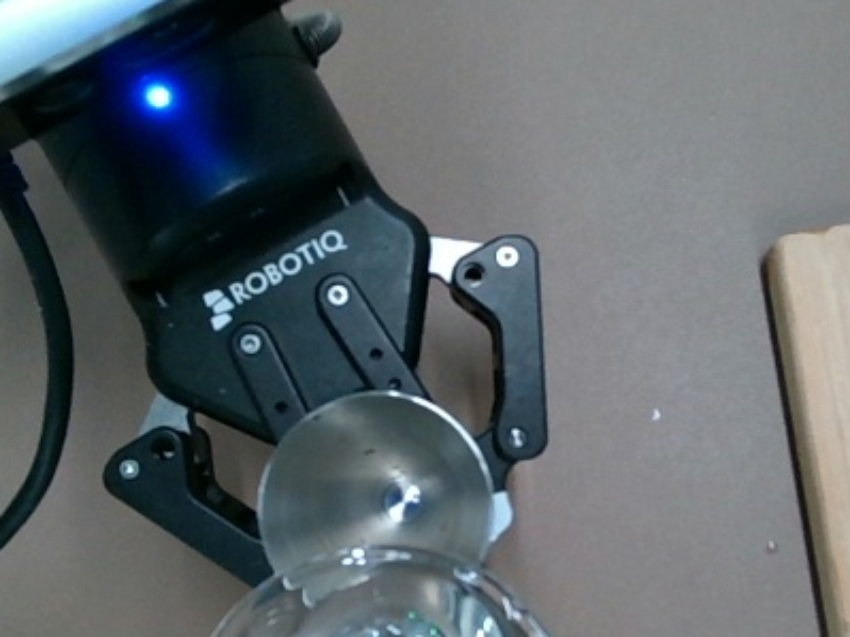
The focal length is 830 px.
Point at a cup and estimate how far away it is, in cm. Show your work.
Location: (376, 501)
Opposite edges: (263, 484), (488, 474)
Size in pixels = sqrt((488 - 263)^2 + (484 - 474)^2) = 225 px
True size: about 4.3 cm
Distance = focal length * true size / size in pixels = 830 * 4.3 / 225 = 15.9 cm
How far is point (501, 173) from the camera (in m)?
0.305
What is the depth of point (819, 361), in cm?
26.6
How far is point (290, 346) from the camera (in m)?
0.168
